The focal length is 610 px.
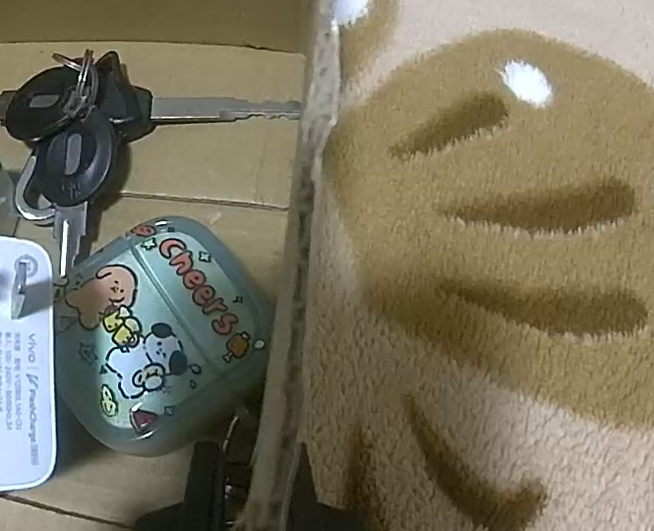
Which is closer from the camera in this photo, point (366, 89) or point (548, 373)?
point (548, 373)

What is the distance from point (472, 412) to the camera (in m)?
0.163

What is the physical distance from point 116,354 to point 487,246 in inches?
4.56

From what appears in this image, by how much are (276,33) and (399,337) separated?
0.116 metres

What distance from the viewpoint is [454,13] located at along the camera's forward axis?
0.242m

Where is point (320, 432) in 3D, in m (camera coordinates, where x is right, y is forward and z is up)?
(-0.001, 0.158, -0.044)

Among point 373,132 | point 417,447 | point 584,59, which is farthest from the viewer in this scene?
point 584,59

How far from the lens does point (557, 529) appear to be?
149mm

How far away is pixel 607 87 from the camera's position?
0.747 ft

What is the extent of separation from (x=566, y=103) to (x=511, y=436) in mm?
132

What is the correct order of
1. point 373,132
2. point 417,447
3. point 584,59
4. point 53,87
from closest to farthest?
point 417,447, point 53,87, point 373,132, point 584,59

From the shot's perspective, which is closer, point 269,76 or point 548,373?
point 548,373

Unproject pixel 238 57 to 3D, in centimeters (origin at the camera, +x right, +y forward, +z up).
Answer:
(-3.1, 21.3, 7.7)

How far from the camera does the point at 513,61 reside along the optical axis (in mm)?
229

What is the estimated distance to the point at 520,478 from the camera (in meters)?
0.156

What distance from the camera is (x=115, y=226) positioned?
17.9cm

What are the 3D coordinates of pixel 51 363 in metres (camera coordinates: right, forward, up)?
(-0.053, 0.108, -0.019)

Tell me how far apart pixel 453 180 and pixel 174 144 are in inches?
3.66

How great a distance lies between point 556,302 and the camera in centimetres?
18.1

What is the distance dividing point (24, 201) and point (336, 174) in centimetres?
10.1

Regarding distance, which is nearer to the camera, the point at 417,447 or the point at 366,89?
the point at 417,447

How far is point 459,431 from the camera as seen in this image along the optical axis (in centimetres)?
16.1

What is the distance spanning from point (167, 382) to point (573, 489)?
0.116 meters
